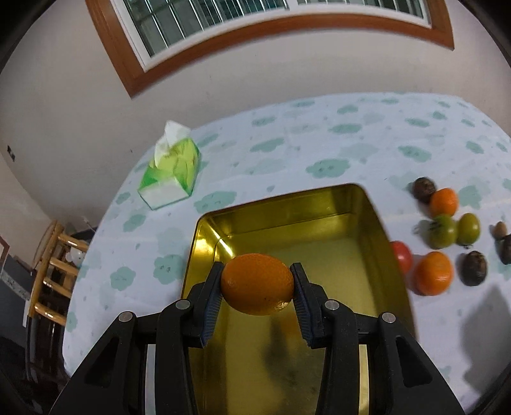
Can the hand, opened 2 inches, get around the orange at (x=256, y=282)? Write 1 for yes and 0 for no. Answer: 1
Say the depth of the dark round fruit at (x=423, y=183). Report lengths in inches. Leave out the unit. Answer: 7.0
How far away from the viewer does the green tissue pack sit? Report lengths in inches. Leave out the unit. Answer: 11.6
